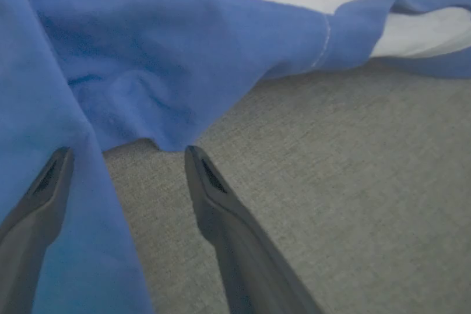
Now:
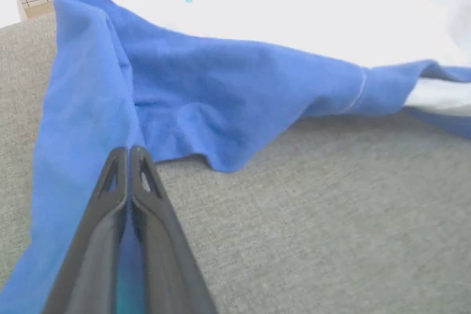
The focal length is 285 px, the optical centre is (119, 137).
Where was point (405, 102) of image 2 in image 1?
[371, 53]
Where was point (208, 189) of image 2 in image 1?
[161, 176]
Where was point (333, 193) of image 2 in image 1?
[291, 159]
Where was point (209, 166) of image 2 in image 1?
[158, 149]
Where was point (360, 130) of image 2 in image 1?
[317, 79]
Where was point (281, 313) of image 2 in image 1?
hidden
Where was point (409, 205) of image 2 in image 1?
[366, 159]
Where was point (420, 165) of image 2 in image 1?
[376, 112]
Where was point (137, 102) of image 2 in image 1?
[64, 79]
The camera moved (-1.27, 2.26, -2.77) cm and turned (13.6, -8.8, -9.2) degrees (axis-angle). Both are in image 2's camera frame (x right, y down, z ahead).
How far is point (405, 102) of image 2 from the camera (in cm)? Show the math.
Match in image 1: (371, 53)
Lens distortion: too large to triangulate
Depth ~ 12.1 cm
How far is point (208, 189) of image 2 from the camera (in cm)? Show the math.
Match in image 1: (161, 176)
Lens distortion: small
Corrected for the turn = (161, 176) rotated by (-13.6, 8.8, 9.2) degrees = (198, 262)
Parallax in y = 262 - 189 = 73 px
Pixels from centre = 262 - 137 = 125 px
Depth = (focal length * move down - pixels from centre * move ahead) / parallax = (285 * 2.26 - 125 * (-2.77)) / 73 = (644.1 - (-346.25)) / 73 = 990.35 / 73 = 13.6 cm
